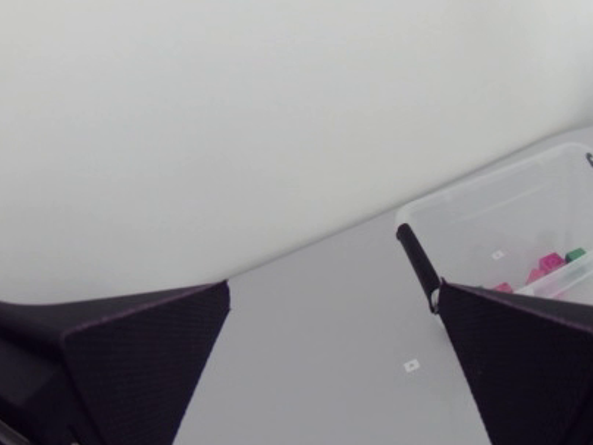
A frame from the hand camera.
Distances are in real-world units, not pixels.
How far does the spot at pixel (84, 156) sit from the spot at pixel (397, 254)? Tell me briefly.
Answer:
Approximately 647 millimetres.
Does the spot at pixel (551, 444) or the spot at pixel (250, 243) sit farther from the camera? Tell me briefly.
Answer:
It's the spot at pixel (250, 243).
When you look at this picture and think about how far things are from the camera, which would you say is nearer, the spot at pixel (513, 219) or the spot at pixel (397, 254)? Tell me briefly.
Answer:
The spot at pixel (513, 219) is closer to the camera.
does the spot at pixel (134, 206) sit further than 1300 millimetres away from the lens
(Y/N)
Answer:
N.
